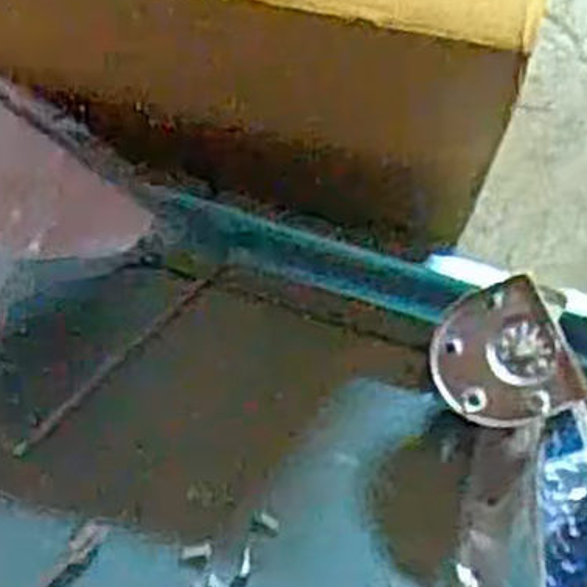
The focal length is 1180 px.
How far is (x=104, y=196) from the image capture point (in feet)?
2.361

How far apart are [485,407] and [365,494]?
88 mm

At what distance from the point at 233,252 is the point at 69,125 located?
12.5cm

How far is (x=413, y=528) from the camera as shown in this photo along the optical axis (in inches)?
26.90

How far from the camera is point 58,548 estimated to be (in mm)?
688

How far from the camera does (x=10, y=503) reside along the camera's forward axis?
695 mm

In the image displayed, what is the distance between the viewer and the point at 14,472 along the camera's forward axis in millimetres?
699

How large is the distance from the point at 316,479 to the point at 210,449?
0.066 meters

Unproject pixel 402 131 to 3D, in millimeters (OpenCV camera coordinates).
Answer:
(64, -95, 710)

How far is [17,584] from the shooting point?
0.680 meters

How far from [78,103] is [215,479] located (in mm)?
239

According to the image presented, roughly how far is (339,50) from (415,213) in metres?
0.105

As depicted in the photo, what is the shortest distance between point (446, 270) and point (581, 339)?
0.322 ft

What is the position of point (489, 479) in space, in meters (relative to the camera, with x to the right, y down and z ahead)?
(0.113, 0.107, 0.677)

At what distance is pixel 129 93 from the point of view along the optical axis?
2.336 ft

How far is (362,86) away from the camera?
70.6 centimetres

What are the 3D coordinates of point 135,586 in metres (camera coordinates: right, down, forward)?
(-0.093, 0.172, 0.682)

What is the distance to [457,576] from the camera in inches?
26.57
